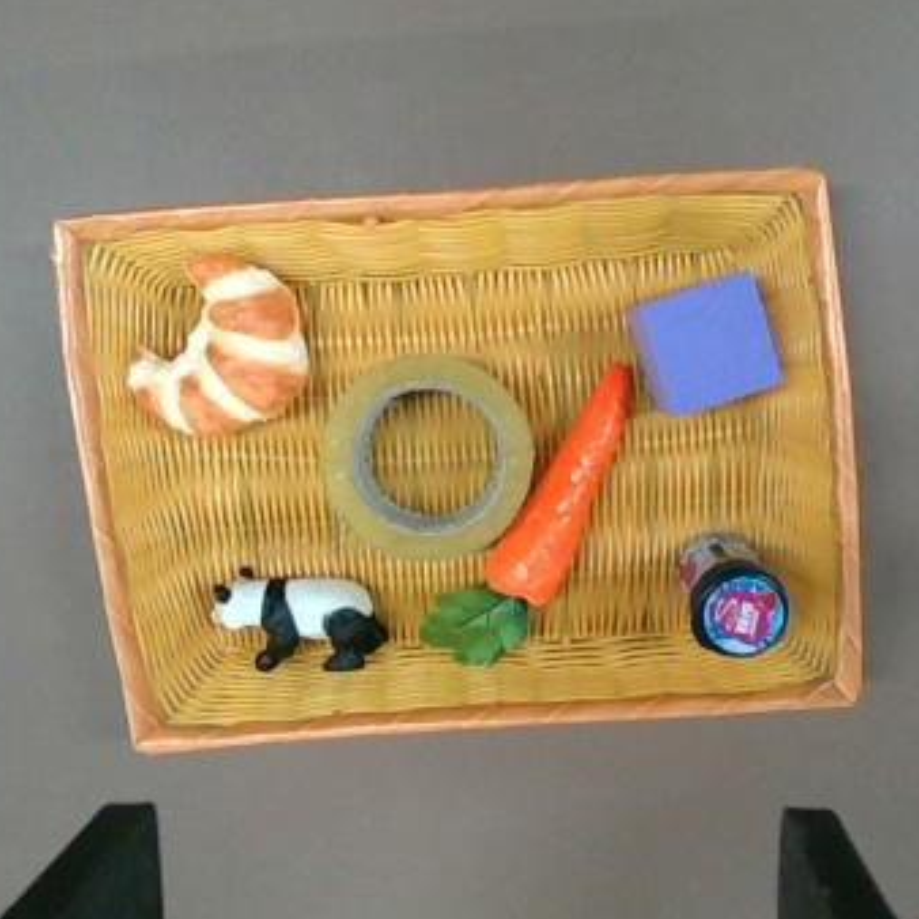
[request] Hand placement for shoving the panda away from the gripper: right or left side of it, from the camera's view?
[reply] Right
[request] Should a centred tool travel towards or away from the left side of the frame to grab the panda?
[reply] Towards
